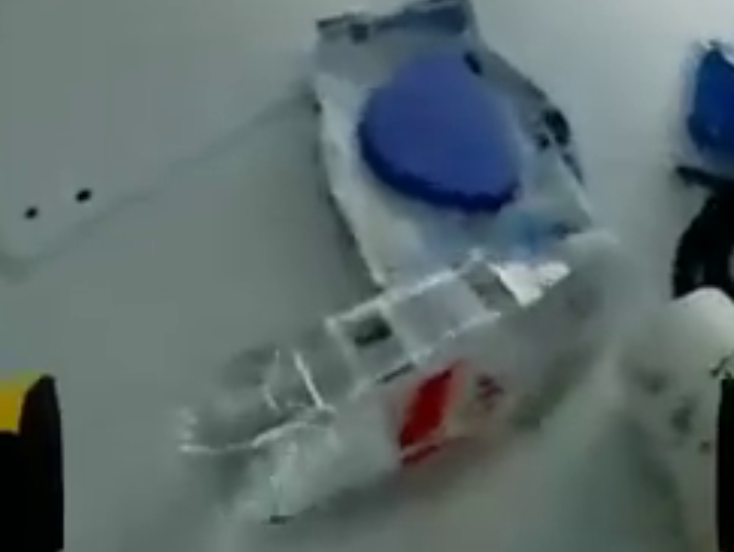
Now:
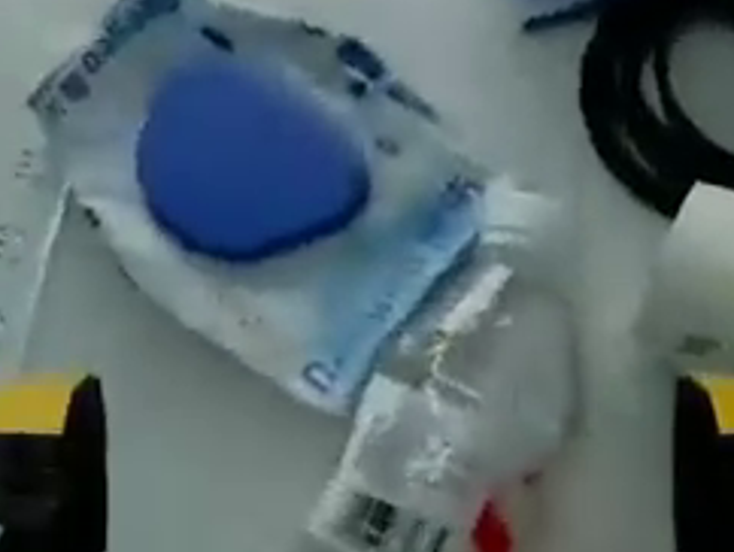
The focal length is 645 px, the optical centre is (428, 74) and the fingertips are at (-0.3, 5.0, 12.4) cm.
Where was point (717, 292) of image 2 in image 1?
[688, 349]
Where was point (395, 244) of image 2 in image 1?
[500, 237]
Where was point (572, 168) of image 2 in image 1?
[649, 267]
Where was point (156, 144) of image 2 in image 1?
[389, 94]
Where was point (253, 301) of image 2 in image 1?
[384, 214]
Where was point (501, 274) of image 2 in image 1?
[561, 270]
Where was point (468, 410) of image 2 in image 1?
[488, 314]
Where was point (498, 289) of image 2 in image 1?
[554, 278]
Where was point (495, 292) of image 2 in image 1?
[550, 278]
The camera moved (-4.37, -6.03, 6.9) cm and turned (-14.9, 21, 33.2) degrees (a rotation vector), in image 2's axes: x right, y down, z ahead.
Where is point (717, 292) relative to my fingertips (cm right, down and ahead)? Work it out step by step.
Match in image 1: (688, 349)
Lens distortion: too large to triangulate
Depth by eye ~ 16.7 cm
Right of the camera ~ 8.4 cm
Down from the camera ~ 6.4 cm
Offset = (right, down, depth) - fingertips = (8.4, 6.4, 16.7) - (-0.3, 5.0, 12.4) = (8.7, 1.4, 4.3) cm
Between the fingers? no
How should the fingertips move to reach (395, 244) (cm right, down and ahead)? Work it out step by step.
Match in image 1: (500, 237)
Lens distortion: small
With the camera's turn undone = (500, 237) rotated by (14.9, -21, -33.2) degrees = (303, 77)
Disparity in y = 77 - 244 = -167 px
Pixels from centre = 77 - 74 = 3 px
Depth = (focal length * move down - pixels from centre * move ahead) / disparity = (645 * (-6.03) - 3 * 6.9) / (-167) = (-3889.35 - 20.7) / (-167) = -3910.05 / (-167) = 23.4 cm
Right of the camera = (x - centre x) * depth / focal length = (395 - 428) * 23.4 / 645 = -1.2 cm
Down from the camera = (y - centre y) * depth / focal length = (244 - 74) * 23.4 / 645 = 6.2 cm
Offset = (right, down, depth) - fingertips = (-1.2, 6.2, 23.4) - (-0.3, 5.0, 12.4) = (-0.9, 1.2, 11.0) cm
Between the fingers? no
